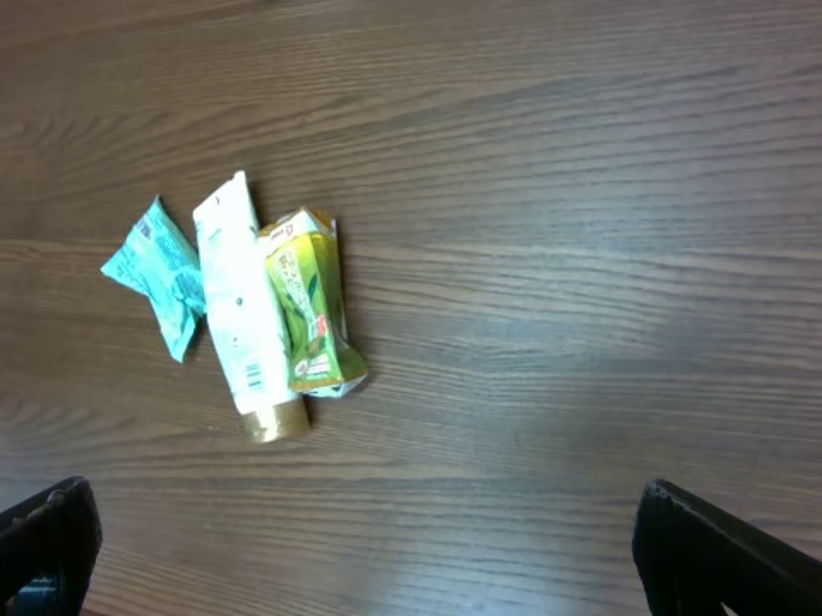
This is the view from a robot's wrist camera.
If a banner gradually covered the image from the top down, which of the gold cap at x=274, y=421 or the teal packet at x=153, y=266 would be hidden first?
The teal packet

If the gripper moved right, as seen from its wrist camera, would that carry it toward the teal packet at x=153, y=266?
No

Cutting the print down the middle and keeping only the right piece, would you still have most of the teal packet at x=153, y=266?
No

